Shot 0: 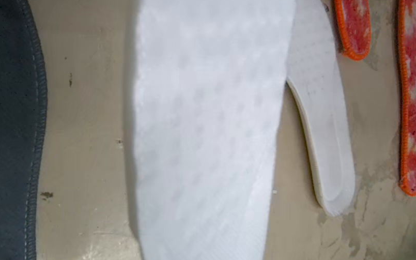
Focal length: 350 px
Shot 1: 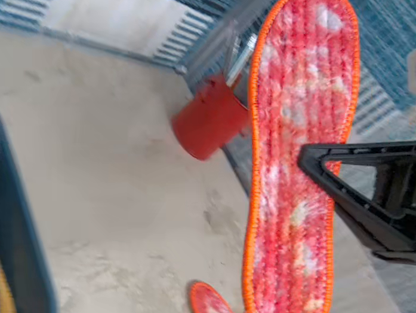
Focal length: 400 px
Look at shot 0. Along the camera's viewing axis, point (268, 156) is 4 inches out.
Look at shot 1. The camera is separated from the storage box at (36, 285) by 11 inches.
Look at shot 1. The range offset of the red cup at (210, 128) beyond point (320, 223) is 14 inches.
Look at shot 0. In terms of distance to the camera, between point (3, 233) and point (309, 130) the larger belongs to point (309, 130).
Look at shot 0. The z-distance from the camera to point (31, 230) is 7 inches.
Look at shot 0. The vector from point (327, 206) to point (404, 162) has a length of 6 inches.
